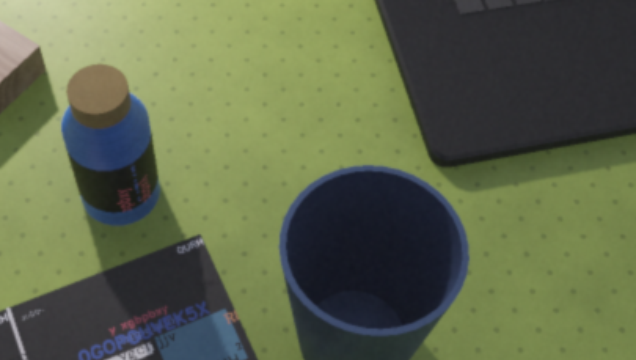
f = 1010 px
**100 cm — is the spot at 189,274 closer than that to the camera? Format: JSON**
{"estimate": true}

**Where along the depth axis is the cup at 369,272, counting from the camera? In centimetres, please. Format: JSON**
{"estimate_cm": 52.8}

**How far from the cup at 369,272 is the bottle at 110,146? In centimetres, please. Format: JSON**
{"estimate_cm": 14.8}

